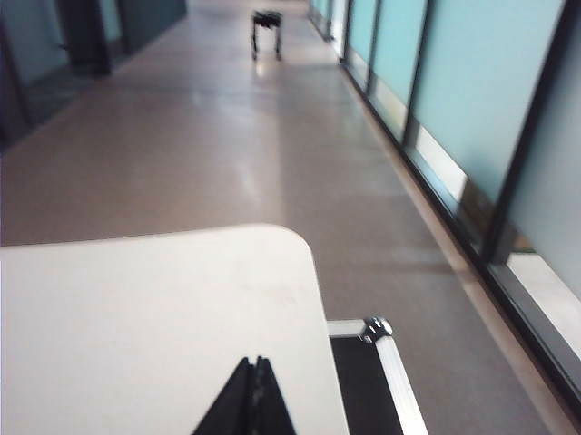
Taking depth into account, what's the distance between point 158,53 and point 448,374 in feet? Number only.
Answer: 13.6
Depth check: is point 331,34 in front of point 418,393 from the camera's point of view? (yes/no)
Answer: no
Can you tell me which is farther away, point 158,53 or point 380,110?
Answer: point 158,53
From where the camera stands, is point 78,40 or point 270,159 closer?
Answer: point 270,159
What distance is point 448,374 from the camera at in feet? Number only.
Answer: 3.6
